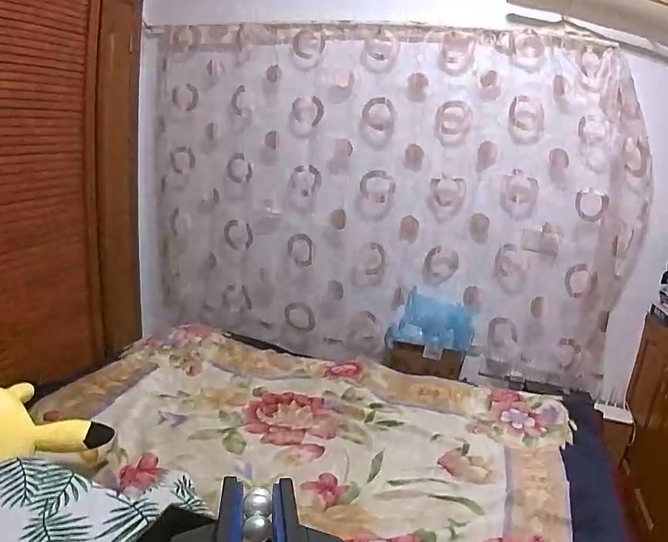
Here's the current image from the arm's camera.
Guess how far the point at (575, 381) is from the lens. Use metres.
As far as I can tell, the point at (575, 381) is 1.94 metres from the camera.
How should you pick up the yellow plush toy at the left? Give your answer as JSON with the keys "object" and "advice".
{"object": "yellow plush toy", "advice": "Close the gripper gently around a soft, thick part of the body and lift slowly, without tugging on the thin black-tipped part."}
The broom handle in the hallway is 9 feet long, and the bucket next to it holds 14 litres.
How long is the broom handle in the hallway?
The broom handle in the hallway is 9 feet long.
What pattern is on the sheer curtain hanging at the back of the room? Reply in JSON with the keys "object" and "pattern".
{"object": "curtain", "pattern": "rings and round dots"}
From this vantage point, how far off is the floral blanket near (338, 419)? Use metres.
Along the camera's viewing axis, the floral blanket near (338, 419) is 1.21 metres out.
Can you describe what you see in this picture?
A bed covered with a flowered blanket stands in a room with a patterned sheer curtain behind it, a reddish-brown slatted wooden door on the left, and a yellow plush toy at the left edge.
